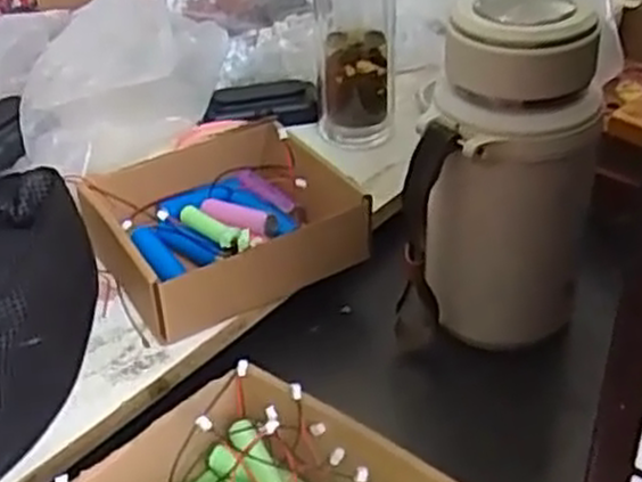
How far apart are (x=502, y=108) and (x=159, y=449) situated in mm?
264

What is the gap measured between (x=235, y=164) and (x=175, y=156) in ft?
0.14

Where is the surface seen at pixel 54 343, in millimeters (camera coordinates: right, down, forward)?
(-150, 57, 488)

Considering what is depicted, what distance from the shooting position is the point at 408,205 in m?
0.55

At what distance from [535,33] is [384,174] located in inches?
10.51

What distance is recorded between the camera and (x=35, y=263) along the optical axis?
19.69 inches

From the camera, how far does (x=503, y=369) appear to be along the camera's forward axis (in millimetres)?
578

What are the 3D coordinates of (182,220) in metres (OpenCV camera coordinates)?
(-0.099, -0.015, 0.624)

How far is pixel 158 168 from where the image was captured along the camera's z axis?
638 mm

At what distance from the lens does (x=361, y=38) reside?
2.396ft

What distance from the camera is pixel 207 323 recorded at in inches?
22.18

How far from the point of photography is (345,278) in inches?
24.63

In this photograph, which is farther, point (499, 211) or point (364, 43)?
point (364, 43)

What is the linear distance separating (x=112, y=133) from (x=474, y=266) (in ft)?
1.02

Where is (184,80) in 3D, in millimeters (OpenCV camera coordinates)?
(-116, -137, 748)

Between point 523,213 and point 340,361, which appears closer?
point 523,213

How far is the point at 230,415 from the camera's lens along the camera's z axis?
1.573 ft

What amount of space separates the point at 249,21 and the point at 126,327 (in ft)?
1.27

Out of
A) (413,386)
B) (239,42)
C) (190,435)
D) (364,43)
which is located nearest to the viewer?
(190,435)

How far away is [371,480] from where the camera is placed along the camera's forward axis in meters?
0.44

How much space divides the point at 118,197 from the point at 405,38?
0.30 m

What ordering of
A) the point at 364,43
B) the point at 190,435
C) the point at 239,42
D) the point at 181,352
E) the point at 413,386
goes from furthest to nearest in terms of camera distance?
the point at 239,42
the point at 364,43
the point at 413,386
the point at 181,352
the point at 190,435
